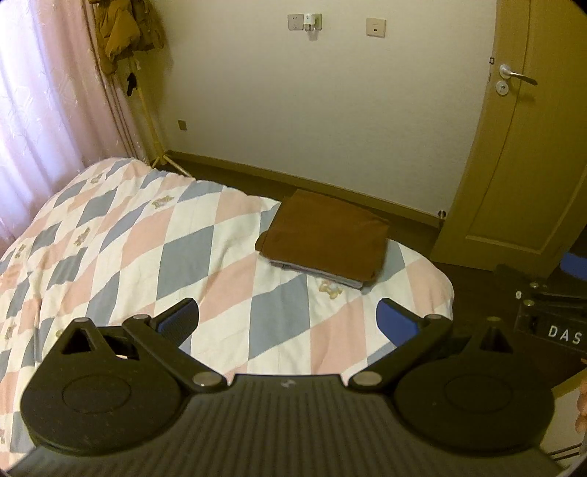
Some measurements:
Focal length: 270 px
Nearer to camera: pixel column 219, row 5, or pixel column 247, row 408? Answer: pixel column 247, row 408
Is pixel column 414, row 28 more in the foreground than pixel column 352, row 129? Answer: Yes.
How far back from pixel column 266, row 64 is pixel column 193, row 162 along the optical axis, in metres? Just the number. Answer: 0.870
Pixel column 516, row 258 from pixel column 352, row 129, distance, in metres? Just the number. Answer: 1.211
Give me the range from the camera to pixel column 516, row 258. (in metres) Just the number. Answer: 1.129
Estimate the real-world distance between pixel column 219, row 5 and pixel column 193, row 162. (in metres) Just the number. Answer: 1.360
